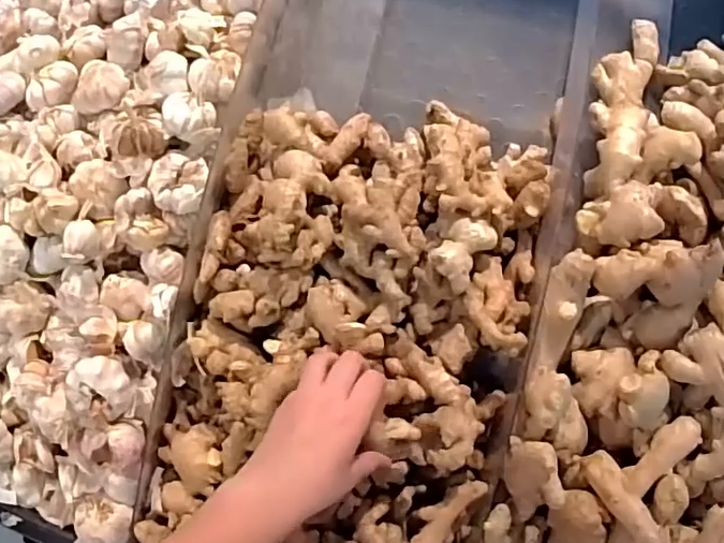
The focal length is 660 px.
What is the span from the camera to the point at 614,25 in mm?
590

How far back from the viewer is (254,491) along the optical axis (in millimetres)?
432

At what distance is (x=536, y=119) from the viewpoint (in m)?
0.616

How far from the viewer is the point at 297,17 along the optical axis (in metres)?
0.627

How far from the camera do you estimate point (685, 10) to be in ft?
1.936

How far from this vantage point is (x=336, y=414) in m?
0.469
